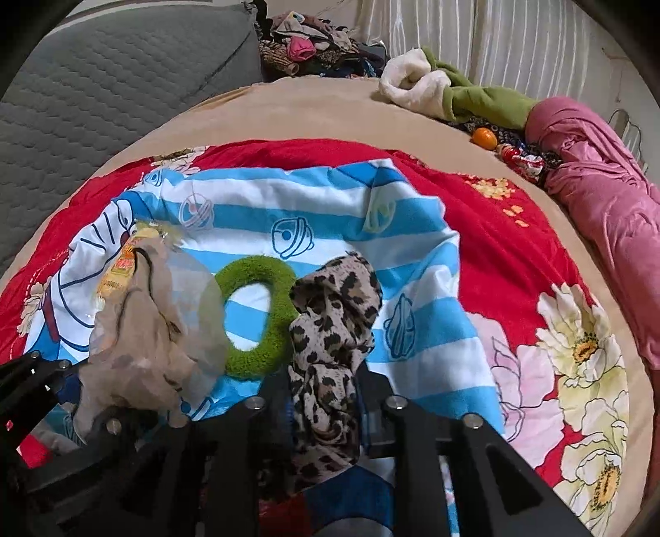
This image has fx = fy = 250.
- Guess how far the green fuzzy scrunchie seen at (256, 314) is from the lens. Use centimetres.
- Approx. 16.1 cm.
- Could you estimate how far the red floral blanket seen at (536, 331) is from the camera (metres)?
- Approx. 0.156 m.
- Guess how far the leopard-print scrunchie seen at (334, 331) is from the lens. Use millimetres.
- Approx. 94 mm.
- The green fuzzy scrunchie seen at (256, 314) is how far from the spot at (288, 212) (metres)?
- Approx. 0.080 m.
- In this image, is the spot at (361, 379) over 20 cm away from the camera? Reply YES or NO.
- NO.
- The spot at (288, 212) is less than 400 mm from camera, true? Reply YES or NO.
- YES.
